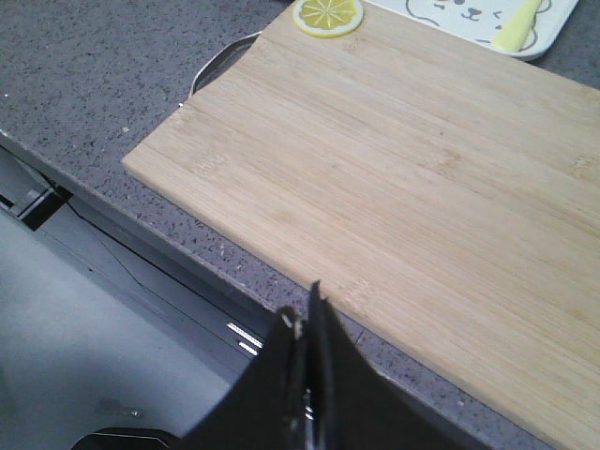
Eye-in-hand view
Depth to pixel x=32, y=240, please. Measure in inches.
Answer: 50.1
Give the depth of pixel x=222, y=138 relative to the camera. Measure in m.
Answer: 0.325
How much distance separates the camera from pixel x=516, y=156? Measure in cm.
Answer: 30.8
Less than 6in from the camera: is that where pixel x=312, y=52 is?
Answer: no
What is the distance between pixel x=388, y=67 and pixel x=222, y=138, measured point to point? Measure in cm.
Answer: 14.0
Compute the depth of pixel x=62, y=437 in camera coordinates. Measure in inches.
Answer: 40.3
